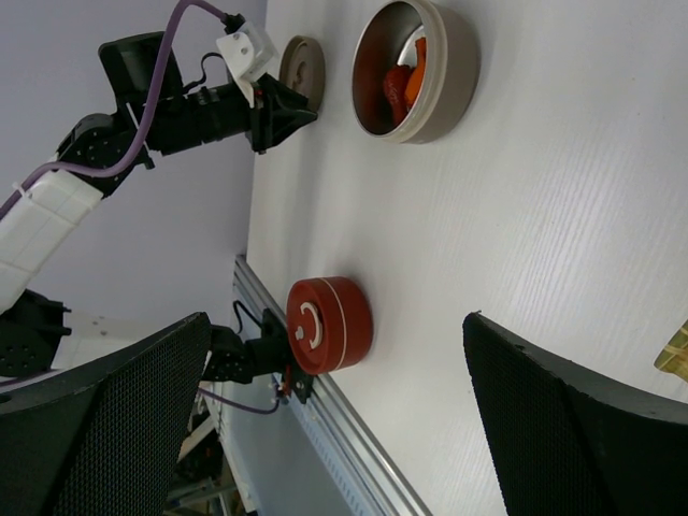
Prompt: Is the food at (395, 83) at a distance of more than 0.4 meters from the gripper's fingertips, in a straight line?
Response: nope

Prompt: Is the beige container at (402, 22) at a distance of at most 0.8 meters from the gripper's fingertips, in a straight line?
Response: yep

